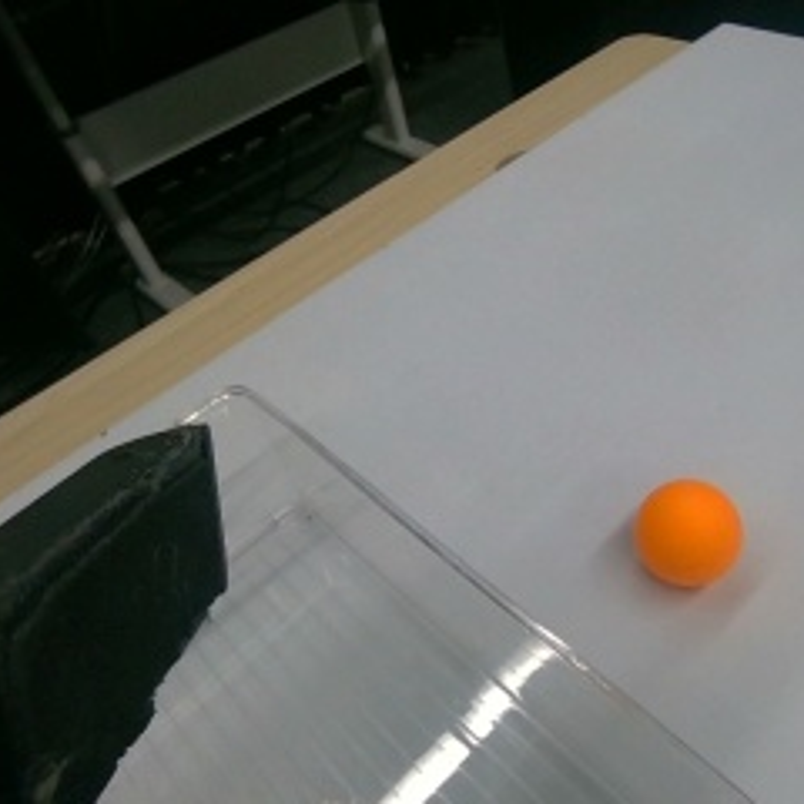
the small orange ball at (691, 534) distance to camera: 26.0 cm
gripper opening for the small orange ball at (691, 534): 3.9 cm
